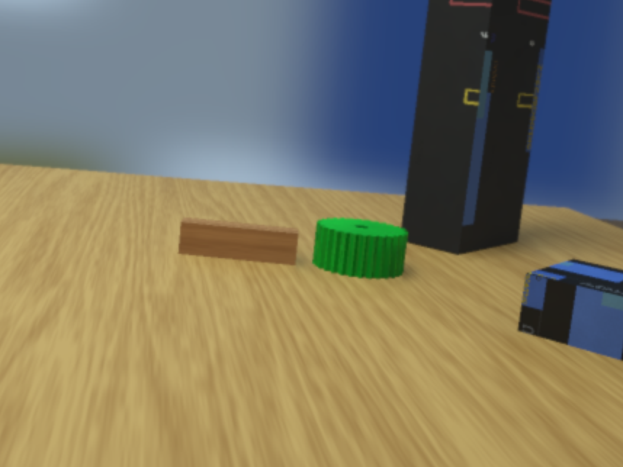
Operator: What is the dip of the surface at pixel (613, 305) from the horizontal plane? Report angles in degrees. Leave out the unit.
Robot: 90
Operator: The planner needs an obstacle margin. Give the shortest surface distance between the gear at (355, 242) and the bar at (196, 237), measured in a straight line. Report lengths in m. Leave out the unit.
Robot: 0.009
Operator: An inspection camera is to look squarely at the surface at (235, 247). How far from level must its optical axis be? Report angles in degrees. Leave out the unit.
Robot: 0
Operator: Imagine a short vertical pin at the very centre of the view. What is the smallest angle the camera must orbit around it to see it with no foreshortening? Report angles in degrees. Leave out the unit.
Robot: 11
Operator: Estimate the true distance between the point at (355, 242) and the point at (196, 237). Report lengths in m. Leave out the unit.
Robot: 0.083
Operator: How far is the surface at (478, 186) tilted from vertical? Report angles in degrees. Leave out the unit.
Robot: 0
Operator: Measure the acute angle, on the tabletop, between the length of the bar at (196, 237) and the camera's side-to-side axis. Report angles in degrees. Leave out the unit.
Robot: 2
